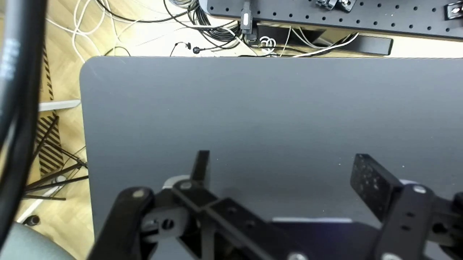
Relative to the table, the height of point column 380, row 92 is 0.0 in.
